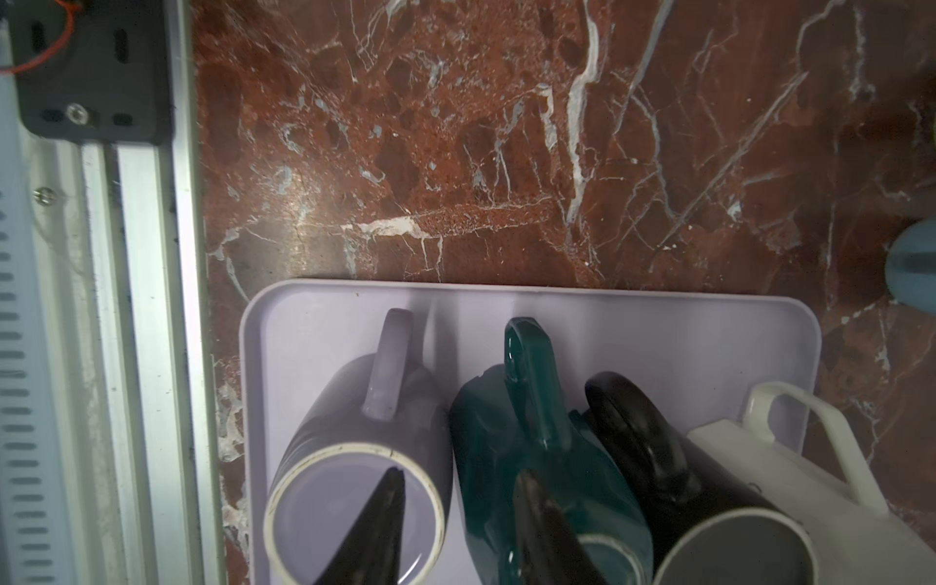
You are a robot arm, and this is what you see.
Which direction, right or left, must x grow across the image so that the purple mug seen at (329, 425) gets a smaller x than the black mug seen at (658, 471)?
right
If a tracker's offset is estimated x minus true x (rightward positive), and it put the estimate on the teal mug seen at (481, 456) when the truth was the purple mug seen at (329, 425), is the offset positive or negative?
positive
For a person facing the camera, which one is on their right, the teal mug seen at (481, 456) or the black mug seen at (658, 471)?
the teal mug
